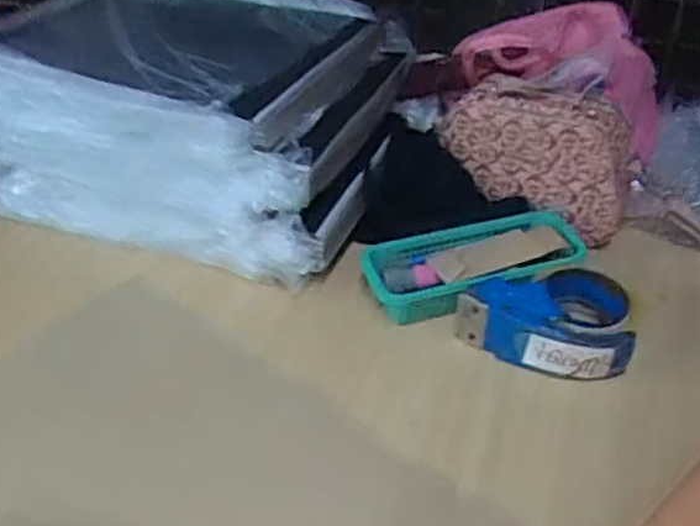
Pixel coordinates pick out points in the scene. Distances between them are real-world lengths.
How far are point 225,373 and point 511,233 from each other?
0.347 m

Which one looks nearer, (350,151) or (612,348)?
(612,348)

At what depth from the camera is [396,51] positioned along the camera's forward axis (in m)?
0.934

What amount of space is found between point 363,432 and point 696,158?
24.39 inches

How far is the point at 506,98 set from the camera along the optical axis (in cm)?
83.3

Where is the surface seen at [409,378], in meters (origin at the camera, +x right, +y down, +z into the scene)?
(0.056, 0.109, 0.709)

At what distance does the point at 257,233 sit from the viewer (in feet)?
2.497

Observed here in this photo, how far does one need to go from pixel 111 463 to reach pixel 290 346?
19.0 cm

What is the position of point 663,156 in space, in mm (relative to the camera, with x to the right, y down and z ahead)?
(428, -146, 997)

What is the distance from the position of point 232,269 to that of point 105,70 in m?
0.251

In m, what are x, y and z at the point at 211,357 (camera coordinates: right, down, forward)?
(-0.131, 0.089, 0.717)

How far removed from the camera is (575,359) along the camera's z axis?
685mm

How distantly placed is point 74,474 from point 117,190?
0.307 metres

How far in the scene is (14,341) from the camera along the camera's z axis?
2.440ft

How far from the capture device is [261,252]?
0.776m

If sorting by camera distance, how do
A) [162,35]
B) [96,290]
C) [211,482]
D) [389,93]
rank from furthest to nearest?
[389,93] > [162,35] > [96,290] > [211,482]

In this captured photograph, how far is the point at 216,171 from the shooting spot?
0.729 m

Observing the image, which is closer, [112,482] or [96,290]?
[112,482]

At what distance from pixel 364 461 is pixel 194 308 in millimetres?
233

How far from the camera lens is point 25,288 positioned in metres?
0.794

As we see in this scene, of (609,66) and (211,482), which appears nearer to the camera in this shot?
(211,482)

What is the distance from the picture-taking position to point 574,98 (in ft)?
2.651

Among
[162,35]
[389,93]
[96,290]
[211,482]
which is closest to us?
[211,482]
